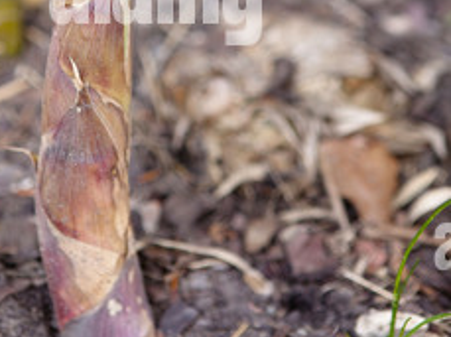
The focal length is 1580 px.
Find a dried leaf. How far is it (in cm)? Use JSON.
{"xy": [361, 174], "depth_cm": 61.9}
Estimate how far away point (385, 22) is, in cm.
71.4
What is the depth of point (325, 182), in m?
0.618
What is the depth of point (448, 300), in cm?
57.7
